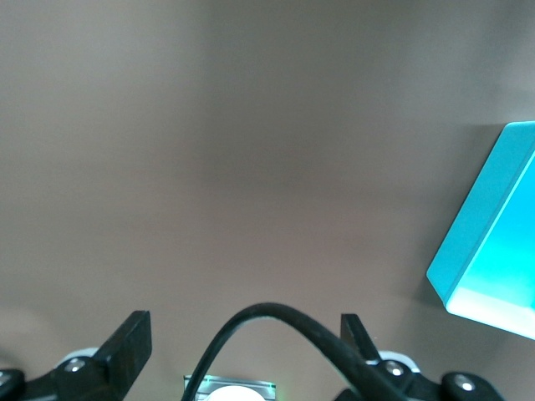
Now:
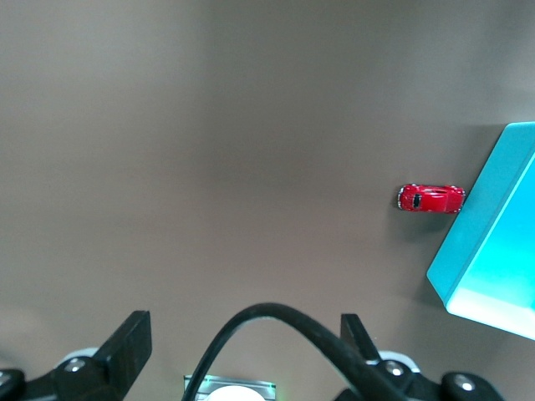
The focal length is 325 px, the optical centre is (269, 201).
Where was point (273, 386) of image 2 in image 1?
[273, 386]
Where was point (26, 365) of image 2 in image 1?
[26, 365]
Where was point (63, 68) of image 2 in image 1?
[62, 69]
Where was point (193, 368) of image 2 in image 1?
[193, 367]
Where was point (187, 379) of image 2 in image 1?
[187, 379]
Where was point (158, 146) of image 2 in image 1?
[157, 146]
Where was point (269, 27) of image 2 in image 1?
[268, 26]
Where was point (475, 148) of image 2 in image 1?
[474, 147]
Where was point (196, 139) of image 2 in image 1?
[195, 138]
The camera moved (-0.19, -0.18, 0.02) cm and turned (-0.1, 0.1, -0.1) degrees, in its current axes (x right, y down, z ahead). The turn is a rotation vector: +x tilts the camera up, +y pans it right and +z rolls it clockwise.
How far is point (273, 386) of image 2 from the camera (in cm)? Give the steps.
In image 1: (273, 386)
Lens distortion: small
With the camera's turn undone = (273, 386) rotated by (0.1, -0.1, 0.1) degrees = (272, 385)
Disparity in x = 272 - 273 = -1 px, too small to triangulate
Depth: about 69.4 cm
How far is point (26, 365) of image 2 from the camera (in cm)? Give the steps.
In image 1: (26, 365)
Lens distortion: small
With the camera's turn undone = (26, 365) rotated by (0.1, -0.1, 0.1) degrees = (25, 364)
Disparity in x = 25 - 26 = -1 px, too small to triangulate
Depth: about 69.6 cm
